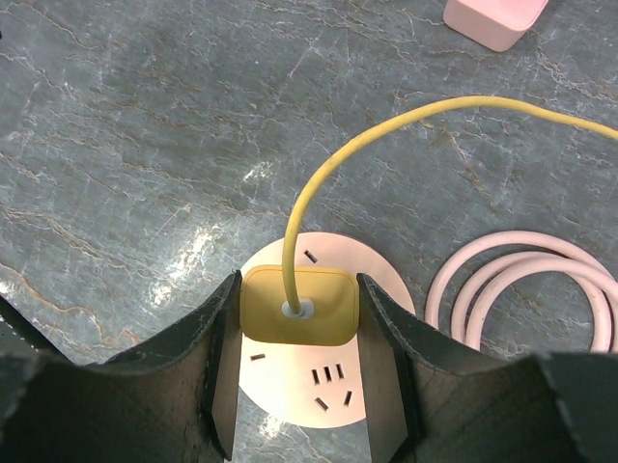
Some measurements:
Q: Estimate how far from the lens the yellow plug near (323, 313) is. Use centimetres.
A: Maybe 13.1 centimetres.
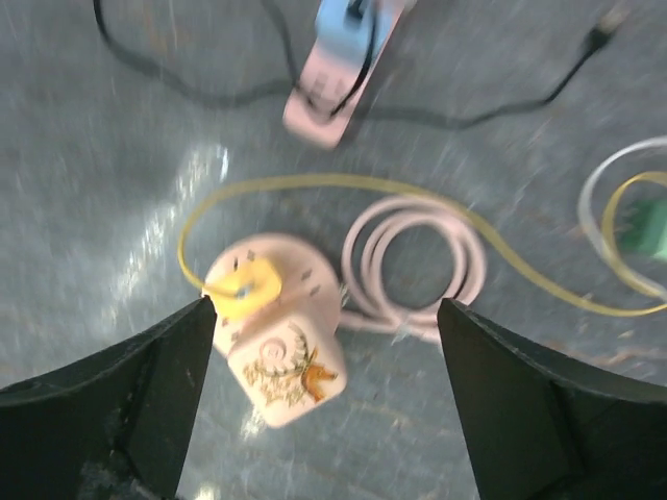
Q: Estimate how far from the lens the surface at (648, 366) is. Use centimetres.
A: Maybe 34.0 centimetres.
